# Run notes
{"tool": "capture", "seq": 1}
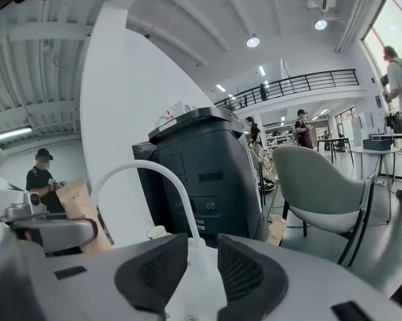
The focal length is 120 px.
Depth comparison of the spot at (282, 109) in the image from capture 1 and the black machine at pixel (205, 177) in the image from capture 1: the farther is the spot at (282, 109) in the image from capture 1.
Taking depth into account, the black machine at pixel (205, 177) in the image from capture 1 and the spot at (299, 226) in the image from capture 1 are 1.09 m apart.
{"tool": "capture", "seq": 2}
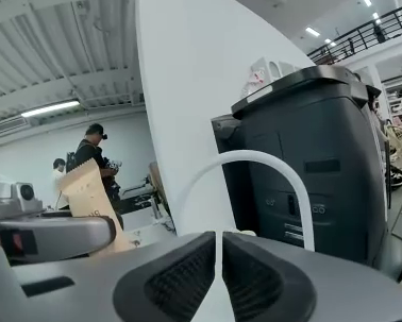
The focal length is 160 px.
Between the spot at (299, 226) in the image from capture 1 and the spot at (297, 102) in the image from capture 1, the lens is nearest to the spot at (299, 226) in the image from capture 1.
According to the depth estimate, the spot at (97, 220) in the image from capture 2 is 0.11 m from the camera.
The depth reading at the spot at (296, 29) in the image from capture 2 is 3.96 m.
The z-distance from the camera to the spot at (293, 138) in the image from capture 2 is 0.51 m.
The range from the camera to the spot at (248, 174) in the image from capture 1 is 0.65 m.
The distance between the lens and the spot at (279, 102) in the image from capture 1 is 4.24 m.
